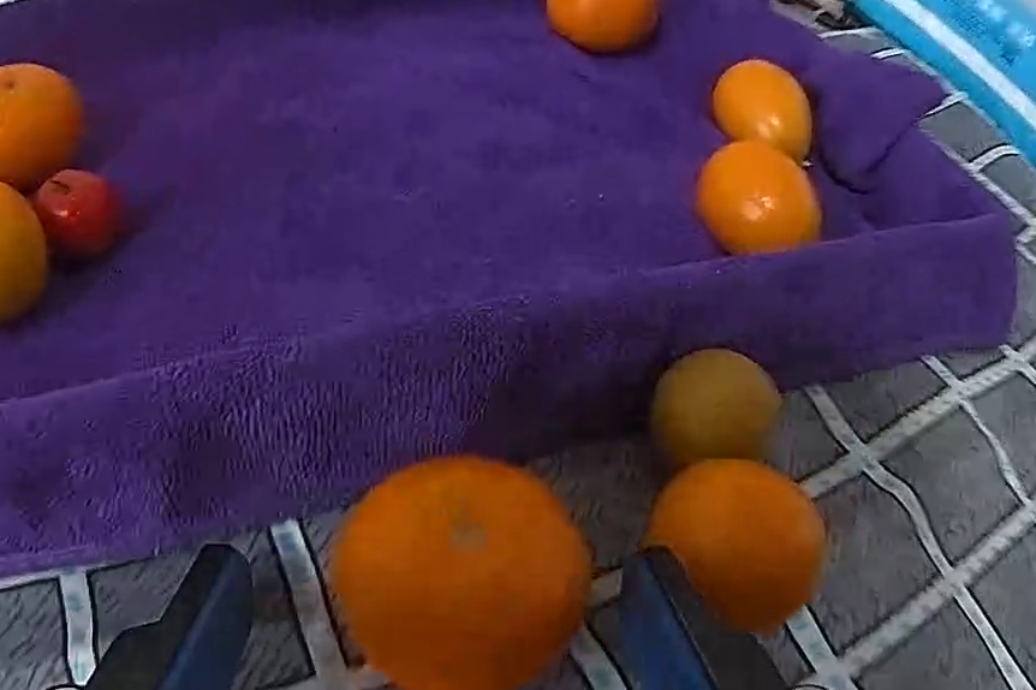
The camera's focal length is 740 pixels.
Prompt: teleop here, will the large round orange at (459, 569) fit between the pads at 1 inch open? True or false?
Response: False

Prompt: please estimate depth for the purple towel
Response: 7.3 inches

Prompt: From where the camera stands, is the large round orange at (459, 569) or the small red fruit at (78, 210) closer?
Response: The large round orange

